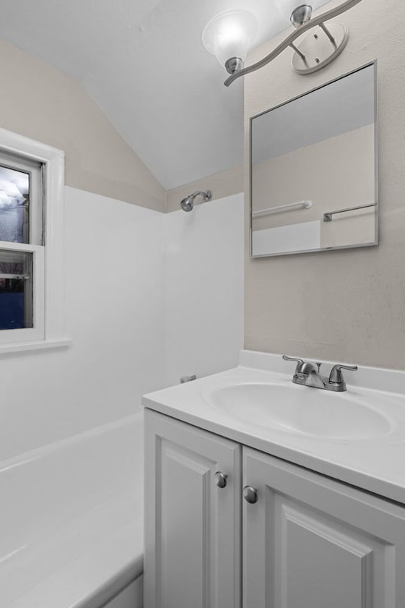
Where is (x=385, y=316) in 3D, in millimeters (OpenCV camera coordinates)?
(606, 40, 1087)

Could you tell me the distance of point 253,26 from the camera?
1223 millimetres

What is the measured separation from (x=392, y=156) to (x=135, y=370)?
68.4 inches

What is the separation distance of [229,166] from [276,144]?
1.81 ft

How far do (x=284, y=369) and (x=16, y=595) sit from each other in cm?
124

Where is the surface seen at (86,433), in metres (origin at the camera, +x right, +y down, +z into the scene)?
(-0.64, 0.71, 1.81)

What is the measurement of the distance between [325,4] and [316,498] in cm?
160

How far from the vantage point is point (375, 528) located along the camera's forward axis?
58 centimetres

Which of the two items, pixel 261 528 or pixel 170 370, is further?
pixel 170 370

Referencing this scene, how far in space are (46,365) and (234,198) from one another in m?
1.35

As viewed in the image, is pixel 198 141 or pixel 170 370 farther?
pixel 170 370

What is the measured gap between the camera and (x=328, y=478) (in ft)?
2.09

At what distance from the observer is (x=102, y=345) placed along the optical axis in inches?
75.7

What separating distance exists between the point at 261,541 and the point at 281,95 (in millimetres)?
1493

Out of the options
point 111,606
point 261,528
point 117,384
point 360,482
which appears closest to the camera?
point 360,482

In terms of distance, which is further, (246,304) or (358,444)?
(246,304)

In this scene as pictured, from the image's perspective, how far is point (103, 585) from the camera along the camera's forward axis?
971 mm

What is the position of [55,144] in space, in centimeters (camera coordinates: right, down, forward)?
(-76, -83, 168)

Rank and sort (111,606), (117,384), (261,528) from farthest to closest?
(117,384), (111,606), (261,528)

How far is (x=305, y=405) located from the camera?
109 cm

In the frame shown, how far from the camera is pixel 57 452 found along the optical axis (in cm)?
165

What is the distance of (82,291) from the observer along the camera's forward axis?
182 centimetres

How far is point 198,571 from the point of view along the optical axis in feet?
2.77
